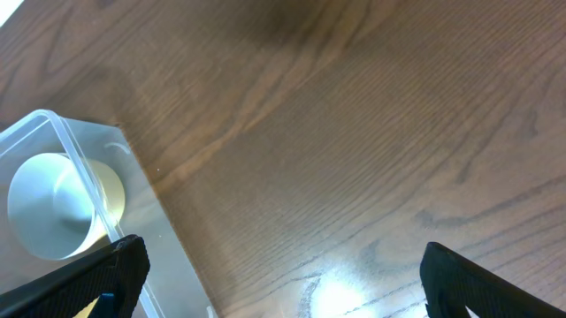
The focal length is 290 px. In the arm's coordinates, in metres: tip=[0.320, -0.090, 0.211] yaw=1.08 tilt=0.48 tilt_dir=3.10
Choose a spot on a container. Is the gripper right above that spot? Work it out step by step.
Container: at (46, 132)
Where the gripper would land: (327, 189)
Error right in the picture ~ -0.288 m
Error up in the picture ~ 0.059 m
Picture right, in the arm's axes = (cos(yaw), sin(yaw)) = (cos(1.08), sin(1.08)) = (0.471, 0.882)
Picture up, in the arm's axes = (-sin(yaw), cos(yaw)) = (-0.882, 0.471)
Move = error right * picture right + error up * picture up = -0.288 * (0.471, 0.882) + 0.059 * (-0.882, 0.471) = (-0.188, -0.226) m
Target = tip + move = (0.320, -0.090) + (-0.188, -0.226) = (0.132, -0.316) m
Distance to move = sqrt((-0.188)**2 + (-0.226)**2) = 0.294 m
Lined up (within 0.02 m)? 0.294 >= 0.02, so no
